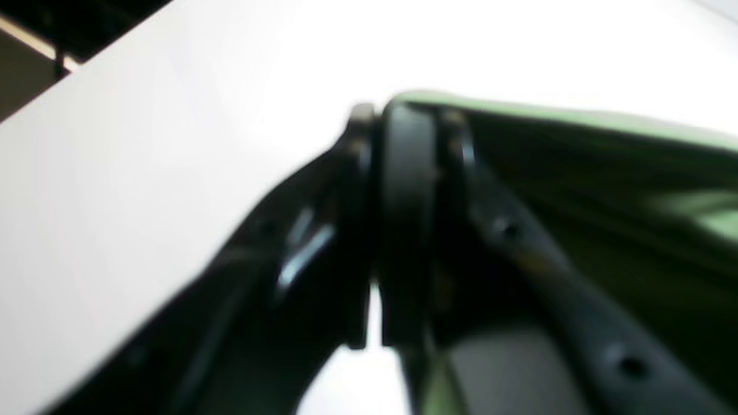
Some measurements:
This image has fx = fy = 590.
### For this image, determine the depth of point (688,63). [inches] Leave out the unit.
19.5

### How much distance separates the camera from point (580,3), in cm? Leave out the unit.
50.9

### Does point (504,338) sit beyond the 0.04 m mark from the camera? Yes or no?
Yes.

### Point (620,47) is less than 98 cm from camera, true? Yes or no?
Yes.

